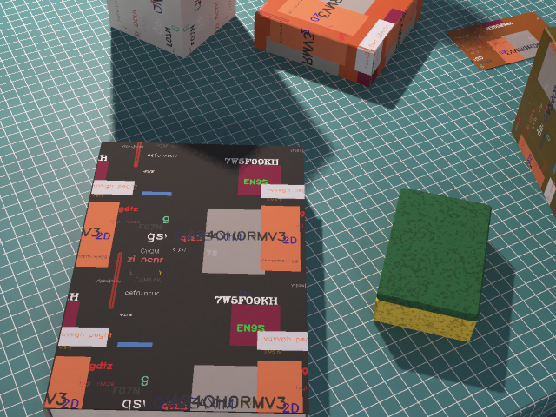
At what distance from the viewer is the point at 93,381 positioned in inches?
16.17

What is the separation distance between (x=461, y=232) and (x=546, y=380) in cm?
9.7

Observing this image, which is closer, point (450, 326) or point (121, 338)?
point (121, 338)

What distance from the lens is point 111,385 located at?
1.344ft

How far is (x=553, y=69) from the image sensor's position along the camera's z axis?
52.1 cm

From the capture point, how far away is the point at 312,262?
1.670ft

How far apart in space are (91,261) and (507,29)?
16.04 inches

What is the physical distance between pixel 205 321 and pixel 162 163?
0.123 m

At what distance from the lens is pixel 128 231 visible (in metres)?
0.478

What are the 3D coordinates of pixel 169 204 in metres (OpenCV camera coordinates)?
(-0.065, -0.002, 0.493)

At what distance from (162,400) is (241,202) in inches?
5.42

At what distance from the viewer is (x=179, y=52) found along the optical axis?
640 millimetres

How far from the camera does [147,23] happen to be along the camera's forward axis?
2.098 ft

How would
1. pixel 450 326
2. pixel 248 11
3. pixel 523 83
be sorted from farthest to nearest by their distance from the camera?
pixel 248 11 > pixel 523 83 > pixel 450 326

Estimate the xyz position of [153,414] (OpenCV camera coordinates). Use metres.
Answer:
(-0.062, 0.102, 0.409)

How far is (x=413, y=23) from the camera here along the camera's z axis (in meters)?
0.677

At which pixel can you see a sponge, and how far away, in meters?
(434,265), 0.476 meters

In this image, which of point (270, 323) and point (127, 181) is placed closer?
point (270, 323)
